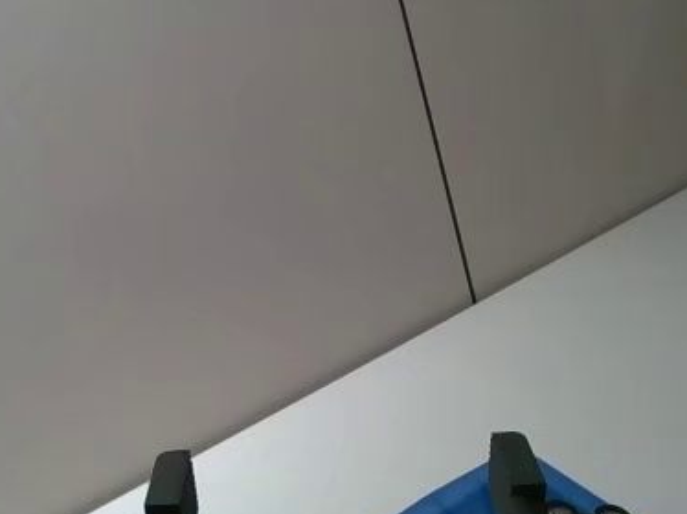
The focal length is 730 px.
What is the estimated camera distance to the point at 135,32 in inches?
19.02

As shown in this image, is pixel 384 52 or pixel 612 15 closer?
pixel 384 52

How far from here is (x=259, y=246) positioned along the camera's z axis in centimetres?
56.0

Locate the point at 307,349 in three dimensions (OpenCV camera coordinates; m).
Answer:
(-0.030, 0.076, 0.598)

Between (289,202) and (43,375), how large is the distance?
21.9cm

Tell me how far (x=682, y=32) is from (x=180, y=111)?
0.52m

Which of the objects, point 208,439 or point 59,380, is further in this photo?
point 208,439

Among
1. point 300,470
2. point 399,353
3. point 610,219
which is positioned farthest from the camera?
point 610,219

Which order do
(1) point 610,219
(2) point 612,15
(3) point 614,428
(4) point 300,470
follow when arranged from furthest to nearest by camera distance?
(1) point 610,219, (2) point 612,15, (4) point 300,470, (3) point 614,428

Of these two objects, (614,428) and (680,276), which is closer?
(614,428)

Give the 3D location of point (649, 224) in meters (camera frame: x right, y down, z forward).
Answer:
(0.300, -0.032, 0.726)

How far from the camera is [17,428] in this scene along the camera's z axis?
487 mm

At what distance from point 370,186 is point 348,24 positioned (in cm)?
13.1

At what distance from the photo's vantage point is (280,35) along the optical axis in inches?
21.10

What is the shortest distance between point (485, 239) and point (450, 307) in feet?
0.23

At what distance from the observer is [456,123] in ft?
2.07

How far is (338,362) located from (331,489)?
149 mm

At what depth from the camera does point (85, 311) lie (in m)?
0.50

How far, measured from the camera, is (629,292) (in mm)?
617

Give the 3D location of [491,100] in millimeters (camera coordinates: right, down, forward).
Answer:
(130, -139, 641)

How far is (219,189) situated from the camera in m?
0.54

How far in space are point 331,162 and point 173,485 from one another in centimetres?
43.1

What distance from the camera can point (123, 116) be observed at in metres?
0.49
